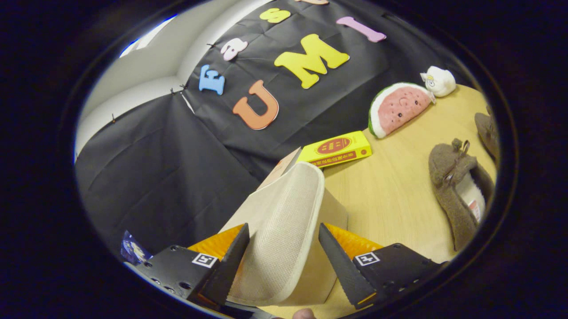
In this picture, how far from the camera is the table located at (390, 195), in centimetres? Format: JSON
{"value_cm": 22.0}
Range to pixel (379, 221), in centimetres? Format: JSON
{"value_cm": 18.7}
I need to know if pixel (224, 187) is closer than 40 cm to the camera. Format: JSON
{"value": false}
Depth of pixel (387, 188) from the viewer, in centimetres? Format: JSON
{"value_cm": 24.1}
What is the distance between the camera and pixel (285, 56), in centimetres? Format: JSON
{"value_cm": 61.3}
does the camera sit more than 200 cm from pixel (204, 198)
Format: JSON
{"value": false}
